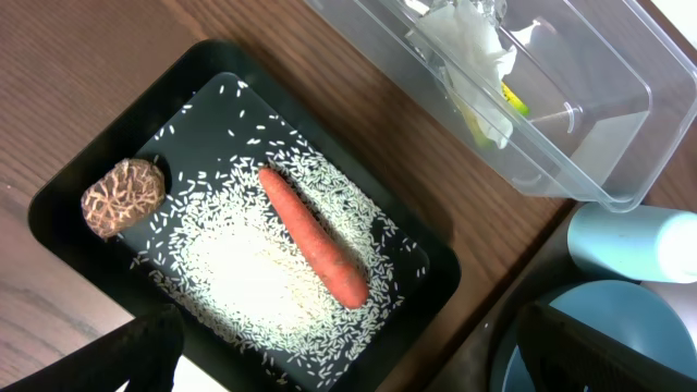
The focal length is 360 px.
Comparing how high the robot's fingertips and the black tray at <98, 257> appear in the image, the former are lower.
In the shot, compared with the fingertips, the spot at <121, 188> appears higher.
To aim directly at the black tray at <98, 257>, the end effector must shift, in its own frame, down.
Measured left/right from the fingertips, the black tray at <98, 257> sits 7.5 inches to the left.
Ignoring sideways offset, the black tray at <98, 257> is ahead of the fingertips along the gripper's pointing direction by 5.7 inches.
